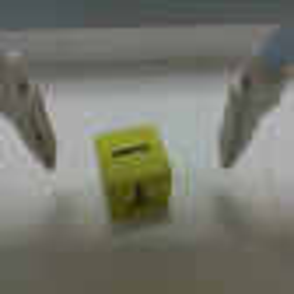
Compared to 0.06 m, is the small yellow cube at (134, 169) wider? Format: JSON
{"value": false}

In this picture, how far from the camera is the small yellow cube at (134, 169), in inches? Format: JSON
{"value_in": 6.9}

